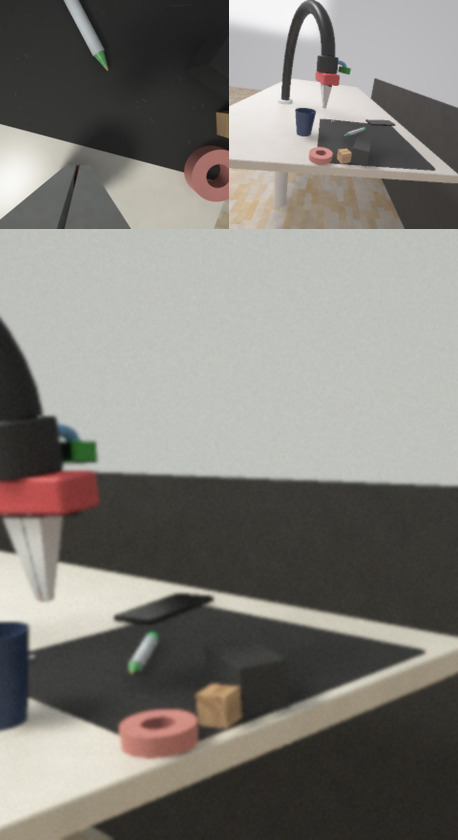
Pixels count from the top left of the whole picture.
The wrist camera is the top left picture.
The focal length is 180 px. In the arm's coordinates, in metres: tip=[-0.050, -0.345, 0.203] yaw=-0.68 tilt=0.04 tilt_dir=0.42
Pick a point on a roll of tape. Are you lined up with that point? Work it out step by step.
Roll of tape: at (225, 178)
Going straight down, the gripper lands at: (82, 137)
Error right in the image: about 0.190 m
Error up in the image: about -0.052 m
Image right, in the arm's axes = (cos(yaw), sin(yaw)) = (cos(-0.68), sin(-0.68)) = (0.778, -0.629)
Image up, in the arm's axes = (-sin(yaw), cos(yaw)) = (0.629, 0.778)
Move = error right * image right + error up * image up = 0.190 * (0.778, -0.629) + (-0.052) * (0.629, 0.778) = (0.115, -0.160) m
Target = tip + move = (-0.050, -0.345) + (0.115, -0.160) = (0.065, -0.505) m
Distance to move = sqrt(0.115^2 + (-0.160)^2) = 0.197 m
Lined up (within 0.02 m)? 0.197 >= 0.02, so no
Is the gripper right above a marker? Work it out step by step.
Marker: at (86, 30)
Going straight down, the gripper lands at: (82, 137)
Error right in the image: about 0.005 m
Error up in the image: about 0.132 m
Image right, in the arm's axes = (cos(yaw), sin(yaw)) = (cos(-0.68), sin(-0.68)) = (0.778, -0.629)
Image up, in the arm's axes = (-sin(yaw), cos(yaw)) = (0.629, 0.778)
Move = error right * image right + error up * image up = 0.005 * (0.778, -0.629) + 0.132 * (0.629, 0.778) = (0.087, 0.100) m
Target = tip + move = (-0.050, -0.345) + (0.087, 0.100) = (0.037, -0.245) m
Distance to move = sqrt(0.087^2 + 0.100^2) = 0.133 m
Lined up (within 0.02 m)? 0.133 >= 0.02, so no
